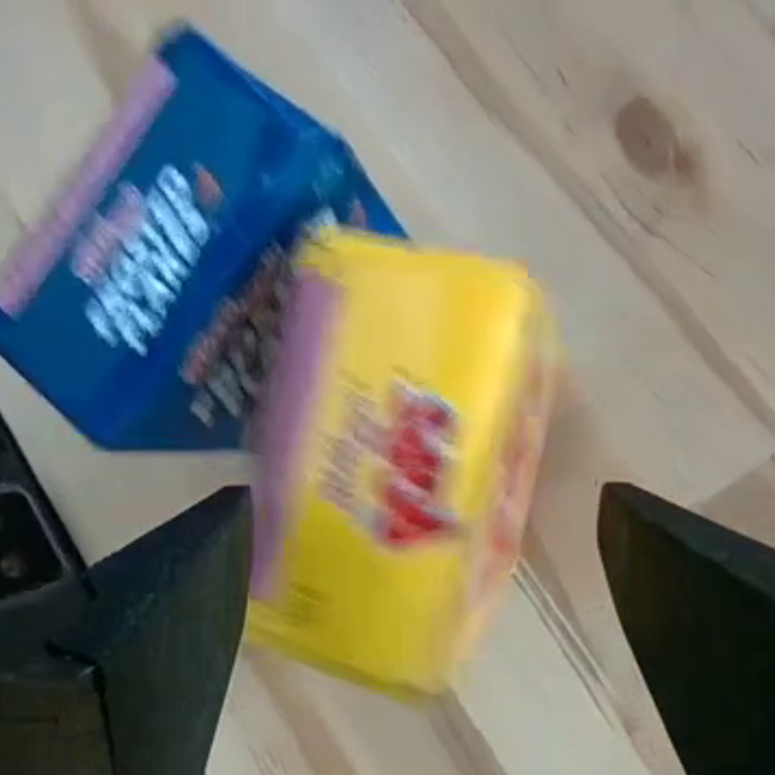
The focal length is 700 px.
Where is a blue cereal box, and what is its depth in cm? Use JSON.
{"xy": [129, 318], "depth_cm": 12.5}
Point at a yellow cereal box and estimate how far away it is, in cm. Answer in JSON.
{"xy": [409, 391], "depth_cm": 10.9}
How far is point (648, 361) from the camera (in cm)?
22.0
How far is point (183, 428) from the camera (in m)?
0.15
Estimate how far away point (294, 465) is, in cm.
11.3
